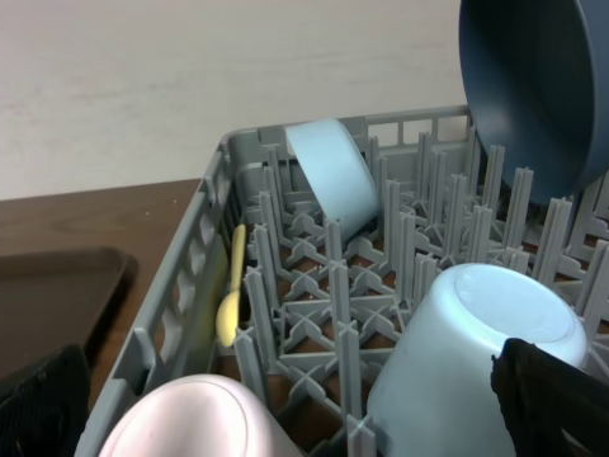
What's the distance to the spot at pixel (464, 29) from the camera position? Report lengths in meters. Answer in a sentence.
Seen from the camera, the spot at pixel (464, 29) lies at a depth of 0.393 m.
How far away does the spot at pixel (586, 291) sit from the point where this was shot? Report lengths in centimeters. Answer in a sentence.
From the viewpoint of this photo, the spot at pixel (586, 291) is 28.9 cm away.
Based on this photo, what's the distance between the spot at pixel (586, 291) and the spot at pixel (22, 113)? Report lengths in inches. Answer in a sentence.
The direct distance between the spot at pixel (586, 291) and the spot at pixel (22, 113) works out to 27.1 in.
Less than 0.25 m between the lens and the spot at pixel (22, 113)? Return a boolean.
false
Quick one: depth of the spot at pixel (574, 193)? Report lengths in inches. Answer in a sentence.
From the lens, the spot at pixel (574, 193) is about 11.5 in away.
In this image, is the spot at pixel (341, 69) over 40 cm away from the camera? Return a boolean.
true
